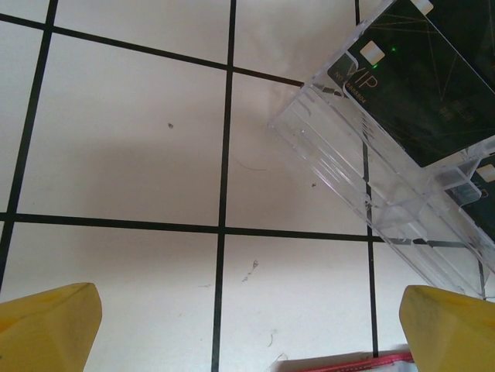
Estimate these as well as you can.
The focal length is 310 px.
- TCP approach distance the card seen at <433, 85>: 95 mm
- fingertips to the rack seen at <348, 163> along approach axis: 122 mm
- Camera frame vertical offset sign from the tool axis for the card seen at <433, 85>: up
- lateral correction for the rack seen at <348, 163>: right
